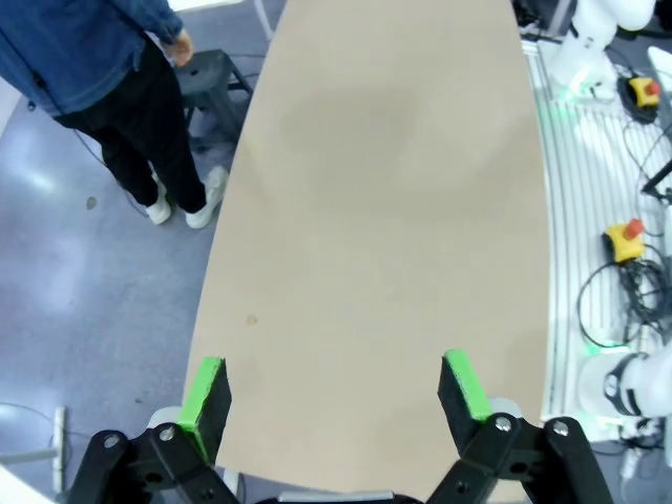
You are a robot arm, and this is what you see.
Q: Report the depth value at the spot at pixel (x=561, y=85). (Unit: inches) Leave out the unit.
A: 32.5
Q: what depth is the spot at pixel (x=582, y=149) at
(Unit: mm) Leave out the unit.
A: 788
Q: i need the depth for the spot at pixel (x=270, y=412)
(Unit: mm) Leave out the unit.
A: 576
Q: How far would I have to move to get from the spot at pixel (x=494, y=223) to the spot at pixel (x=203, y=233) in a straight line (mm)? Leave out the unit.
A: 1365
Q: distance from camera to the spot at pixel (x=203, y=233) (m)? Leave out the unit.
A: 1.667
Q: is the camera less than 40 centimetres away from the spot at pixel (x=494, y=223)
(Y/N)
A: N
